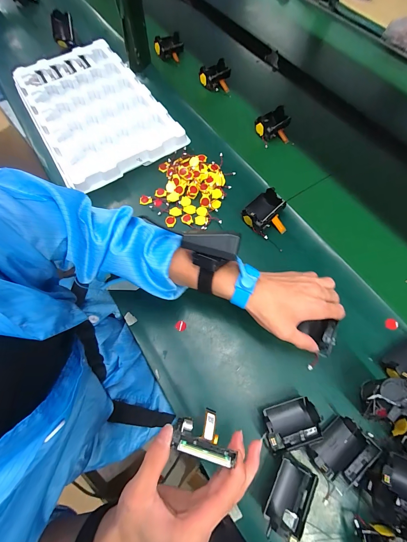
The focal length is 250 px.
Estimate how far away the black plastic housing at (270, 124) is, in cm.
57.7
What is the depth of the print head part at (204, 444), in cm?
26.8
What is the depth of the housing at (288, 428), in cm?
33.1
